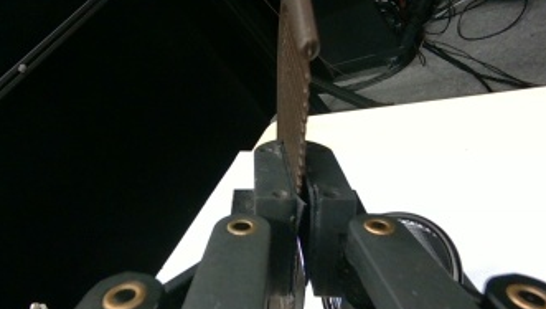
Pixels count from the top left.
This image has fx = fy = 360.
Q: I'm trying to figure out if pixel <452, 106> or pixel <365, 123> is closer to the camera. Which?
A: pixel <452, 106>
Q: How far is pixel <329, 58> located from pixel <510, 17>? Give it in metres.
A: 0.733 metres
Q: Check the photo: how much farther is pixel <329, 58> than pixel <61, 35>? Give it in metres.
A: 0.660 metres
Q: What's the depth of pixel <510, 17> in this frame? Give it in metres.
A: 1.431 metres
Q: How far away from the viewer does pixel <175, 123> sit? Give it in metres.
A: 1.358 metres
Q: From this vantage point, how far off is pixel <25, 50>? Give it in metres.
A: 1.013 metres
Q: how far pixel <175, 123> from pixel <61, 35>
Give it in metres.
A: 0.472 metres
